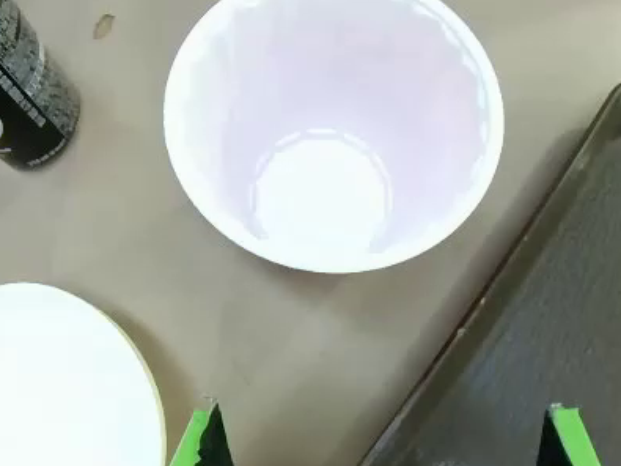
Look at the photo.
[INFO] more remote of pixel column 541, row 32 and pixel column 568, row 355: pixel column 541, row 32
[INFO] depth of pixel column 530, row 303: 0.25 m
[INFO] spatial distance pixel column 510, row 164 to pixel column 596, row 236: 0.06 m
